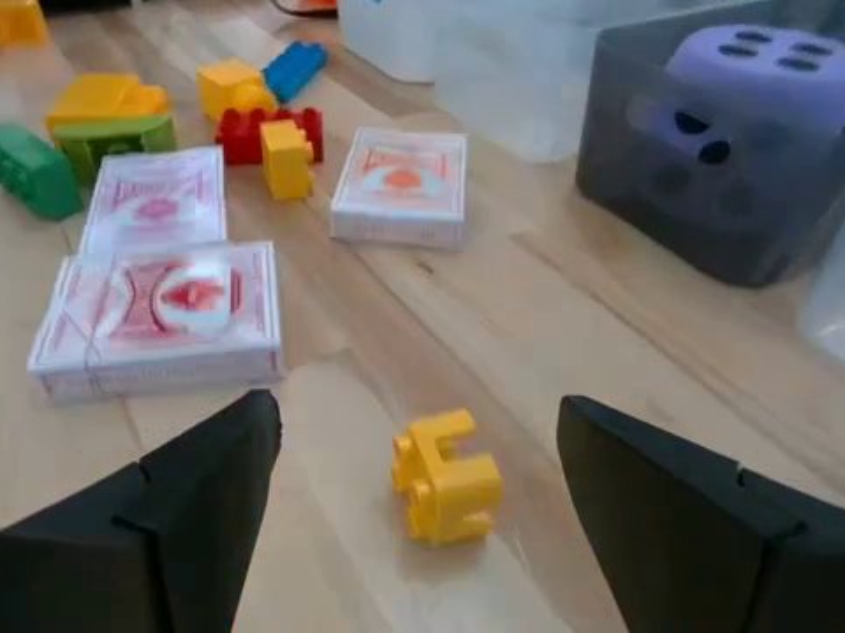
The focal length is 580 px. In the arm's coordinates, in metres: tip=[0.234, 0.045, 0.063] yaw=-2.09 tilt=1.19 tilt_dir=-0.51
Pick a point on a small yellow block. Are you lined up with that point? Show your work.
Small yellow block: at (453, 486)
Going straight down, the gripper lands at: (403, 597)
Error right in the picture ≈ 0.014 m
Error up in the picture ≈ 0.018 m
Picture right, in the arm's axes = (cos(yaw), sin(yaw)) = (cos(-2.09), sin(-2.09)) = (-0.496, -0.868)
Picture up, in the arm's axes = (-sin(yaw), cos(yaw)) = (0.868, -0.496)
Move = error right · picture right + error up · picture up = 0.014 · (-0.496, -0.868) + 0.018 · (0.868, -0.496) = (0.009, -0.021) m
Target = tip + move = (0.234, 0.045) + (0.009, -0.021) = (0.243, 0.024) m
Distance to move = √(0.009² + (-0.021)²) = 0.023 m
Lined up (within 0.02 m)? 0.023 ≥ 0.02, so no
